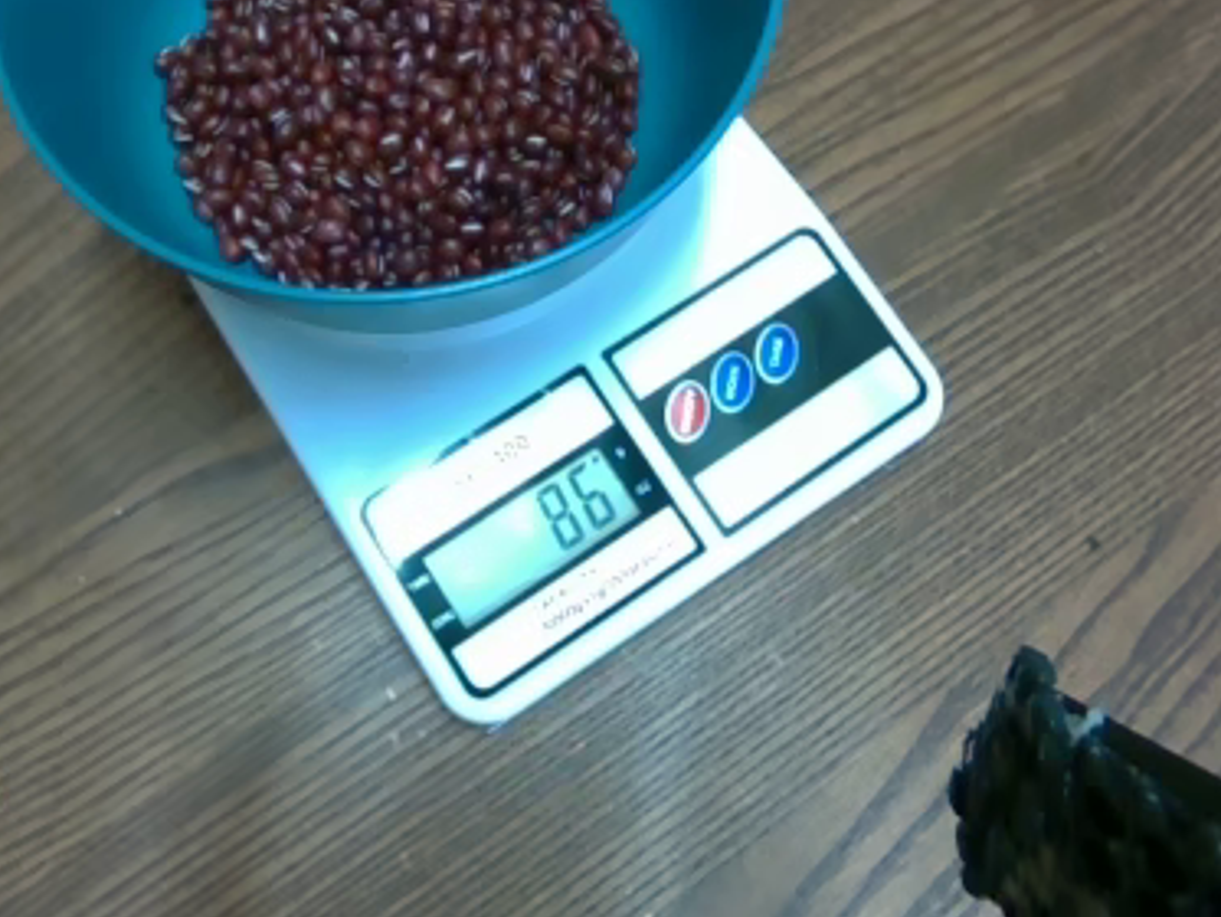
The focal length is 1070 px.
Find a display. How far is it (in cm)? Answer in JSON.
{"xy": [571, 512], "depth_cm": 26.5}
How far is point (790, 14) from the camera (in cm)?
33.3
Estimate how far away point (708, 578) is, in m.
0.263
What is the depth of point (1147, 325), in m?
0.297
